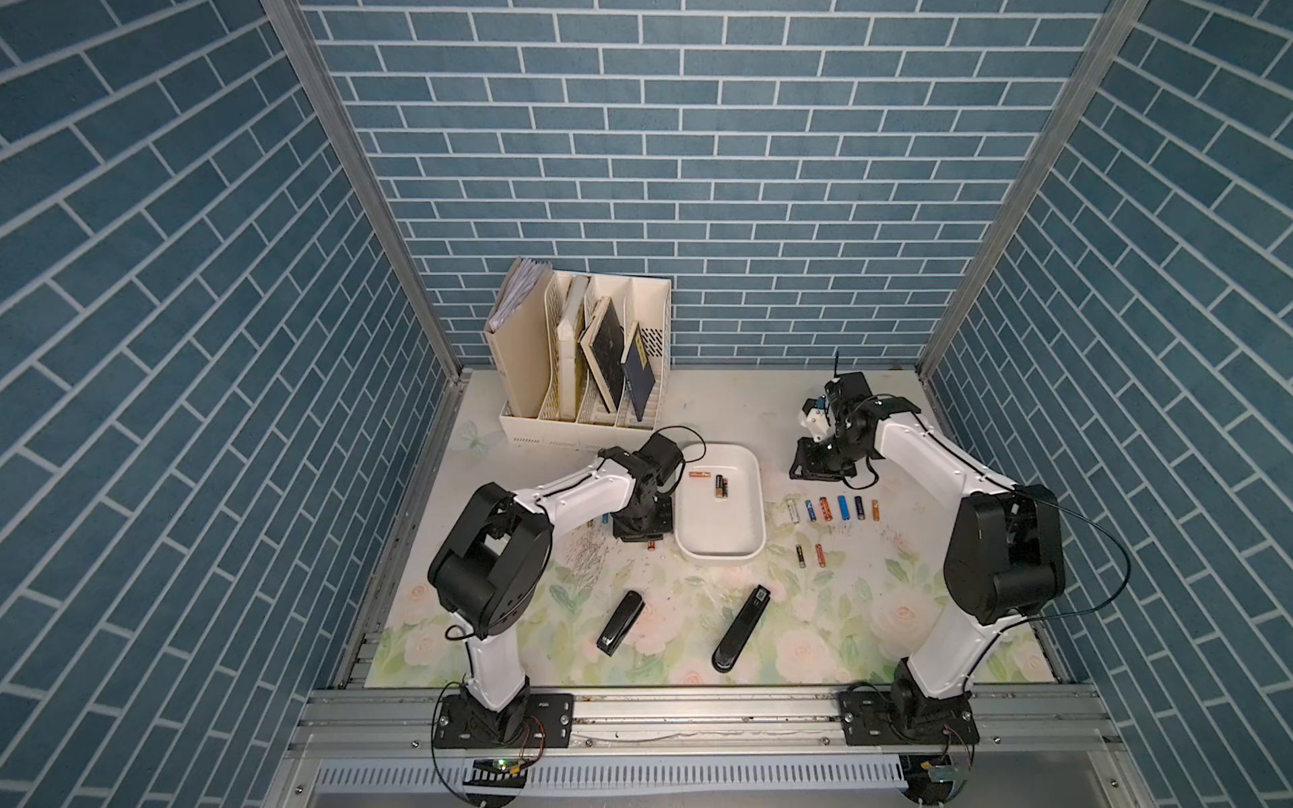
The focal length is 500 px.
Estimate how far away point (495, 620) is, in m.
0.482
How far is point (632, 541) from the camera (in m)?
0.836
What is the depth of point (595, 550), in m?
0.933
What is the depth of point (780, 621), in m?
0.854
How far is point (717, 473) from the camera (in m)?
1.026
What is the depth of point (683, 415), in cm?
114.8
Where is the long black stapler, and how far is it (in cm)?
(725, 656), 76.8 cm
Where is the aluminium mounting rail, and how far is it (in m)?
(632, 708), 0.969 m
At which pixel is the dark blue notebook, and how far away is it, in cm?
(637, 364), 108.8 cm
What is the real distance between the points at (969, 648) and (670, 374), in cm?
82.0
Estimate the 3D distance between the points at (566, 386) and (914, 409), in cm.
65.7
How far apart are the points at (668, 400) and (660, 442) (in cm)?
40.5
